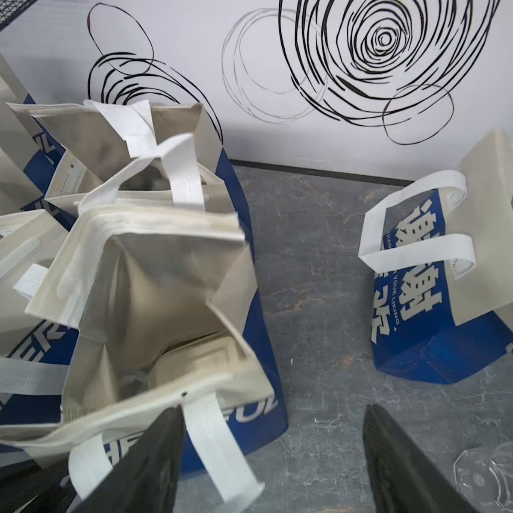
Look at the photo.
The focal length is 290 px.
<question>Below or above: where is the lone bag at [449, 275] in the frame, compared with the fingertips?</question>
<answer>above</answer>
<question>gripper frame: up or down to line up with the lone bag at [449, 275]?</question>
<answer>down</answer>
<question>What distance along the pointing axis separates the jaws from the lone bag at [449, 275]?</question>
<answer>19.6 centimeters</answer>
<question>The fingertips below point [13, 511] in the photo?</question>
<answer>no</answer>
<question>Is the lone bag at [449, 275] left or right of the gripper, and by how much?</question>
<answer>right by 18.0 centimeters</answer>
